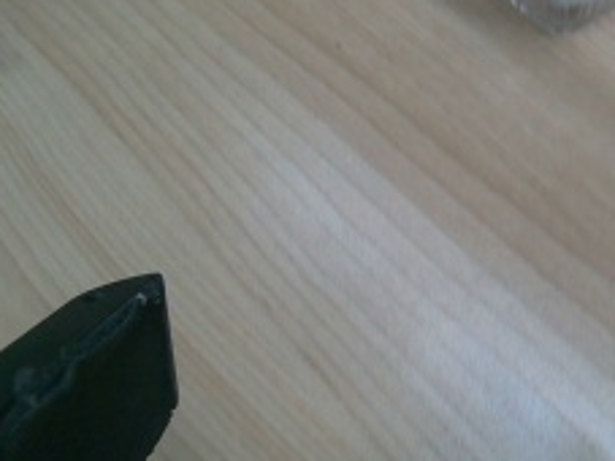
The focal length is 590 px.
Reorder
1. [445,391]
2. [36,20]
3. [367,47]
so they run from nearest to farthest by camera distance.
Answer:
1. [445,391]
2. [367,47]
3. [36,20]

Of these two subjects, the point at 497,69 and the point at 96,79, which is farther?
the point at 96,79

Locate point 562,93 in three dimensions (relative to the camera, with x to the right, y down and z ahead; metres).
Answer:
(0.086, -0.047, 0.190)

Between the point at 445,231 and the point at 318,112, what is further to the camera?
the point at 318,112

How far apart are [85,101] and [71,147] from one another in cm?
2.0

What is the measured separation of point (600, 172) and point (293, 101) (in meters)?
0.106

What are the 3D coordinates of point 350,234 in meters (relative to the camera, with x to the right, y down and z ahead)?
(0.014, 0.001, 0.180)

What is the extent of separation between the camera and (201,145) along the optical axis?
8.24 inches

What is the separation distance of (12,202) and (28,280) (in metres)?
0.032

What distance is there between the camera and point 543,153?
18.0cm

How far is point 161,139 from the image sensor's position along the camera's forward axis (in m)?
0.214

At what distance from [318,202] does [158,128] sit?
2.62 inches

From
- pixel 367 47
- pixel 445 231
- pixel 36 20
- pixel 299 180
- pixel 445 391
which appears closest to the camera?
pixel 445 391

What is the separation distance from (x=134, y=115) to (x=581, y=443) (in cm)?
18.0

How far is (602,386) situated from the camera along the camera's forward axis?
142 millimetres

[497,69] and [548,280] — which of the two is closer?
[548,280]

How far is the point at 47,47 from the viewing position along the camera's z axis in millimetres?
249

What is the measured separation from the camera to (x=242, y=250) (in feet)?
0.607

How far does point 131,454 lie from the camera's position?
7.8 centimetres

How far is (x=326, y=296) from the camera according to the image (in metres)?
0.172

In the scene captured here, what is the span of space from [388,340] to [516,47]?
0.117 m

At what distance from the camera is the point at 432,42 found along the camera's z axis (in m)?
0.212

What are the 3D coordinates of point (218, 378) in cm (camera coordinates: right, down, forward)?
(-2.4, 4.1, 16.7)
